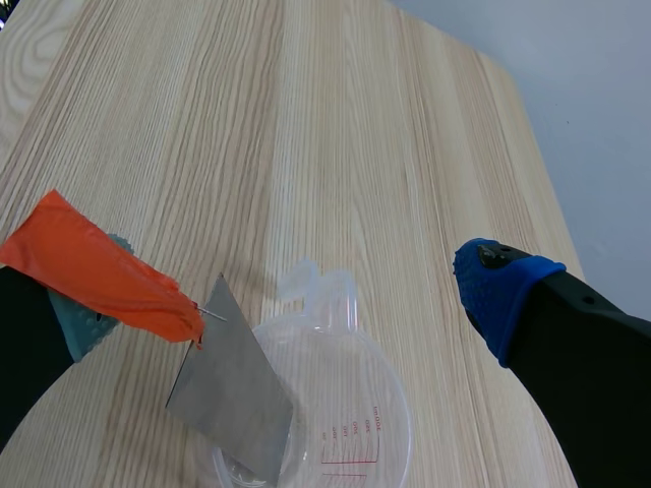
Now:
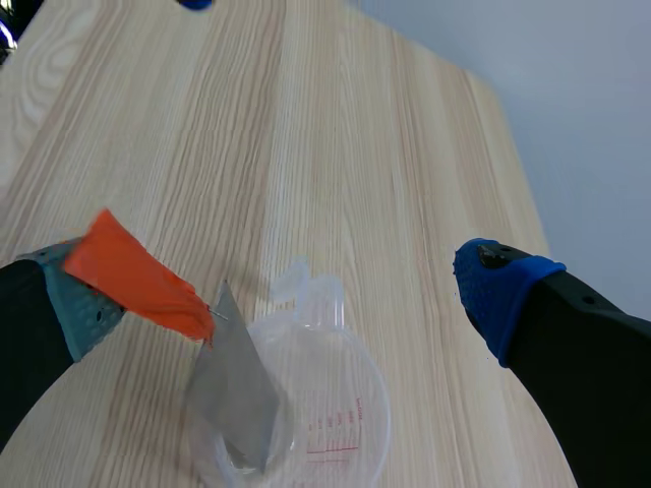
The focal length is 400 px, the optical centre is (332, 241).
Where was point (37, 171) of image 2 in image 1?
[24, 166]
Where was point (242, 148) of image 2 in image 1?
[244, 137]
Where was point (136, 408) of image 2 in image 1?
[136, 418]
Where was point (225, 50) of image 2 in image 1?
[223, 33]
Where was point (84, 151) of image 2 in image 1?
[75, 144]
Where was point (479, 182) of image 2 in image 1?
[495, 166]
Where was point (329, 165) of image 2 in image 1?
[336, 152]
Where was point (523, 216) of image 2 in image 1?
[542, 201]
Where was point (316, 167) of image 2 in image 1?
[323, 154]
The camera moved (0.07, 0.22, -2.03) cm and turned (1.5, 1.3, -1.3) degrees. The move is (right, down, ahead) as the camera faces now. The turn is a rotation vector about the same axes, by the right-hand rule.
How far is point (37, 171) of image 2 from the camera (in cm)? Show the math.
Same point in image 1: (24, 166)
Lens distortion: small
Corrected for the turn = (24, 166) rotated by (-1.5, -1.3, 1.3) degrees = (13, 168)
Disparity in x = 13 - 37 = -24 px
Pixels from centre = 13 - 332 = -319 px
Depth = (focal length * move right - pixels from centre * move ahead) / disparity = (400 * 0.07 - (-319) * (-2.03)) / (-24) = (28 - 647.57) / (-24) = -619.57 / (-24) = 25.8 cm
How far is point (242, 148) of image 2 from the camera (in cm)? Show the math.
Same point in image 1: (244, 137)
Lens distortion: small
Corrected for the turn = (244, 137) rotated by (-1.5, -1.3, 1.3) degrees = (237, 146)
Disparity in x = 237 - 242 = -5 px, too small to triangulate
Depth by eye ~ 35.0 cm
